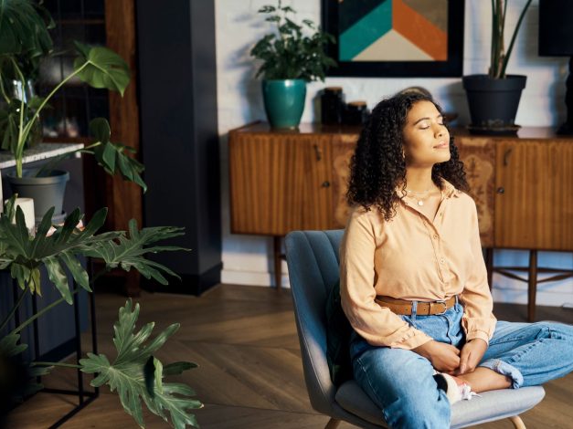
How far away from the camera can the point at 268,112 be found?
173 inches

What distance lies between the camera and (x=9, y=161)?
3.28 meters

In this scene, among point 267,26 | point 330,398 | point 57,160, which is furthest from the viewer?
point 267,26

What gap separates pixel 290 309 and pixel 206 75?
4.11ft

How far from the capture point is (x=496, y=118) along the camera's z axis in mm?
4028

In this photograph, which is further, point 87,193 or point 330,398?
point 87,193

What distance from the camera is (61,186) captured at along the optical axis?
10.1ft

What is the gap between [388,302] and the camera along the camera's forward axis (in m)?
2.36

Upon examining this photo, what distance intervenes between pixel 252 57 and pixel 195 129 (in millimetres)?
522

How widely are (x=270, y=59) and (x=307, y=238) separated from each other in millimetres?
1967

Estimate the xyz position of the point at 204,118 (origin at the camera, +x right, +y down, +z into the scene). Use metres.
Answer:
(-0.41, -0.49, 4.56)

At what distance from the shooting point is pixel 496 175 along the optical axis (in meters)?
4.00

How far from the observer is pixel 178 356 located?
3760 mm

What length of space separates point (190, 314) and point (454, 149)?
6.79ft

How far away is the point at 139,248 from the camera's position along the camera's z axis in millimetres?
2570

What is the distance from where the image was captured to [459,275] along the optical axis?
239 centimetres

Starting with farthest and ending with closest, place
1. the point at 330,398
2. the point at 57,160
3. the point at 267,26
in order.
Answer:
the point at 267,26 → the point at 57,160 → the point at 330,398

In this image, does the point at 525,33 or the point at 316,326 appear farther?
the point at 525,33

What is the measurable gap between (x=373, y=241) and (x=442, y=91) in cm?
225

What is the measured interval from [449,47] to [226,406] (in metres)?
2.11

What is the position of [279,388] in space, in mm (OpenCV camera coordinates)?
(-27, 656, 3398)

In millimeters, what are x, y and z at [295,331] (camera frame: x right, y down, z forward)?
(41, 524, 4020)

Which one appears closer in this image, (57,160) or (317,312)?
(317,312)
